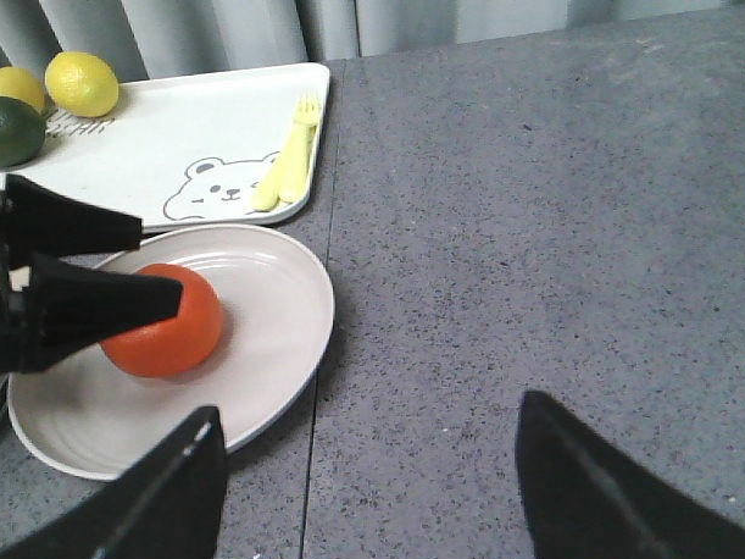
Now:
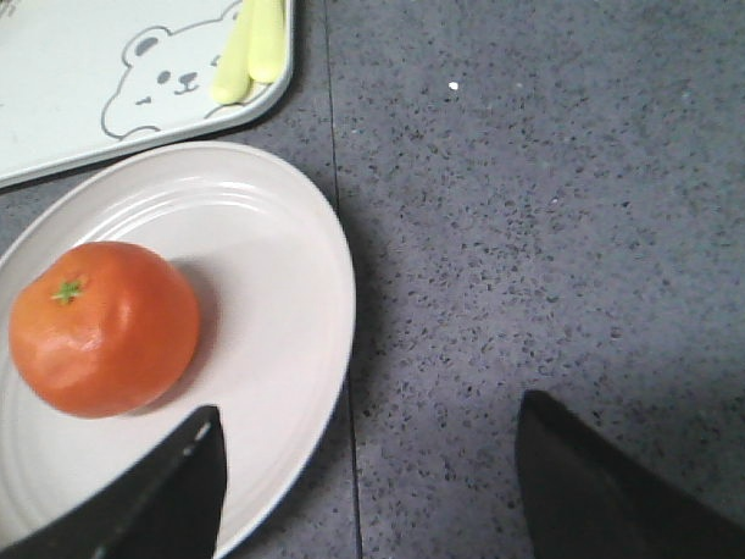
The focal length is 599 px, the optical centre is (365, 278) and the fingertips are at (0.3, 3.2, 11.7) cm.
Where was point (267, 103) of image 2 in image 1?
[289, 212]
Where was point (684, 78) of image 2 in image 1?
[552, 238]
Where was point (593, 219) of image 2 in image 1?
[487, 305]
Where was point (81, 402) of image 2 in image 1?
[134, 365]
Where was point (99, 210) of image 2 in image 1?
[158, 258]
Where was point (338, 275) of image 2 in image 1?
[322, 314]
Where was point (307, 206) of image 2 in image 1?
[308, 273]
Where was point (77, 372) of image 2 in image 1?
[134, 348]
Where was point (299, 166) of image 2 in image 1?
[309, 248]
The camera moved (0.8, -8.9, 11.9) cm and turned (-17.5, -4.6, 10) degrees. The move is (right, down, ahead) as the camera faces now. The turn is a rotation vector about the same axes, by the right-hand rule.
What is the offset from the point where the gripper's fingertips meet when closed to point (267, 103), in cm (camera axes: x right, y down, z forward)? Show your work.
In image 1: (289, 212)
Lens distortion: small
Without the rotation = (289, 212) rotated by (17.5, 4.6, -10) degrees = (306, 28)
Disparity in y = 28 - 103 = -75 px
Pixels from centre = 28 - 278 = -250 px
Depth = (focal length * move down - pixels from centre * move ahead) / disparity = (599 * (-8.9) - (-250) * 11.9) / (-75) = (-5331.1 - (-2975)) / (-75) = -2356.1 / (-75) = 31.4 cm
Right of the camera = (x - centre x) * depth / focal length = (267 - 365) * 31.4 / 599 = -5.1 cm
Down from the camera = (y - centre y) * depth / focal length = (103 - 278) * 31.4 / 599 = -9.2 cm
From the fingertips = (right, down, depth) - fingertips = (-5.1, -9.2, 31.4) - (0.3, 3.2, 11.7) = (-5.4, -12.4, 19.7) cm
If I closed now, would that point be between the fingertips? no
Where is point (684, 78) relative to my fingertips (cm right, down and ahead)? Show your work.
In image 1: (552, 238)
Lens distortion: small
Without the rotation = (552, 238) rotated by (17.5, 4.6, -10) degrees = (596, -1)
Disparity in x = 596 - 684 = -88 px
Pixels from centre = 596 - 365 = 231 px
Depth = (focal length * move right - pixels from centre * move ahead) / disparity = (599 * 0.8 - 231 * 11.9) / (-88) = (479.2 - 2748.9) / (-88) = -2269.7 / (-88) = 25.8 cm
Right of the camera: about 13.6 cm
Down from the camera: about -8.5 cm
From the fingertips = (right, down, depth) - fingertips = (13.6, -8.5, 25.8) - (0.3, 3.2, 11.7) = (13.3, -11.7, 14.1) cm
If I closed now, would that point be between the fingertips? no
